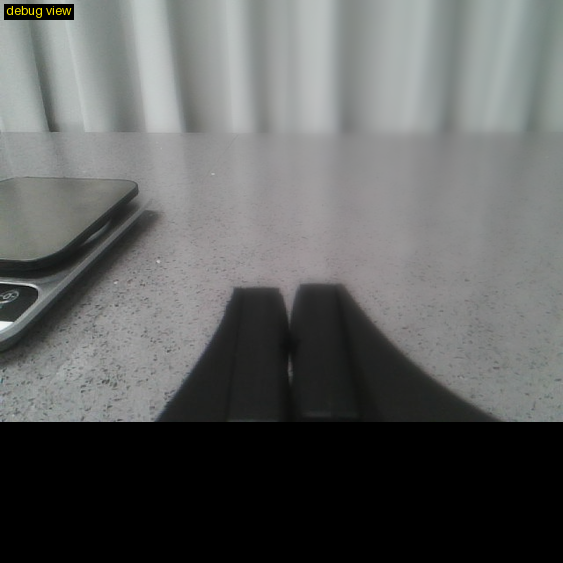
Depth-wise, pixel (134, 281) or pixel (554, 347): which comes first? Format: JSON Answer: {"value": "pixel (554, 347)"}
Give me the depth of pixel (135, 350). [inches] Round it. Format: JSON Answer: {"value_in": 10}
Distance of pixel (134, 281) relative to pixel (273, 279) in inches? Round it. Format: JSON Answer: {"value_in": 4}
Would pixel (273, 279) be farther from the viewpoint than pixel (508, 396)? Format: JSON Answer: {"value": true}
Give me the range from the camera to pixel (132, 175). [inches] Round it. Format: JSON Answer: {"value_in": 20}
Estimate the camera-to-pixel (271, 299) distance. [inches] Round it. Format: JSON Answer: {"value_in": 4}
